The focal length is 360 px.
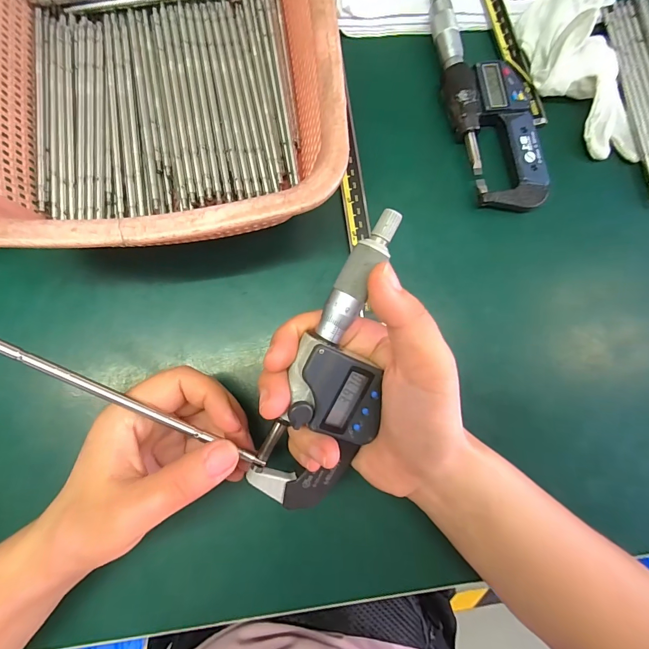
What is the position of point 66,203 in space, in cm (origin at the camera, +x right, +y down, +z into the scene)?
(-17.4, -8.1, 22.9)

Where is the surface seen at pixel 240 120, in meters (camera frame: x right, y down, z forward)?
(-0.060, -0.142, 0.246)

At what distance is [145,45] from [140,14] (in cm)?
2.7

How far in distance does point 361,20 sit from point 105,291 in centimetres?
28.7

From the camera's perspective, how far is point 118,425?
17.0 cm

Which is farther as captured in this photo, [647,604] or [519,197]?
[519,197]

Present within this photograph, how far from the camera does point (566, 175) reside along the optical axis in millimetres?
283

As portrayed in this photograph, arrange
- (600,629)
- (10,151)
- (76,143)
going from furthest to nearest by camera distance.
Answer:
(76,143) > (10,151) > (600,629)

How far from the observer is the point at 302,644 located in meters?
0.272

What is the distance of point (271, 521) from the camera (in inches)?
9.07

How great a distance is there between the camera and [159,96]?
249 mm

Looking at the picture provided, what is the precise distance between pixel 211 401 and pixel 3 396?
167mm

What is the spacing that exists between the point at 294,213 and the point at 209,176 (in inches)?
3.72

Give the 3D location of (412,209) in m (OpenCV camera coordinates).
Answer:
(0.064, -0.085, 0.272)

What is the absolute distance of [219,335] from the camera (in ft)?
0.815

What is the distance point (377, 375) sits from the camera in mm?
181

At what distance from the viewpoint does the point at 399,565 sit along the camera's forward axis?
0.234 m

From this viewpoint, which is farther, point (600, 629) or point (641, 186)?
point (641, 186)

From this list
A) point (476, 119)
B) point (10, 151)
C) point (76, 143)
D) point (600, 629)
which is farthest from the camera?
point (476, 119)

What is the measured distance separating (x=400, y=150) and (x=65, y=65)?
0.819 ft

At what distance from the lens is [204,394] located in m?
0.184

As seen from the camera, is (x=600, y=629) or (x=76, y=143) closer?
(x=600, y=629)

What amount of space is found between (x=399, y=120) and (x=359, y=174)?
0.055 metres
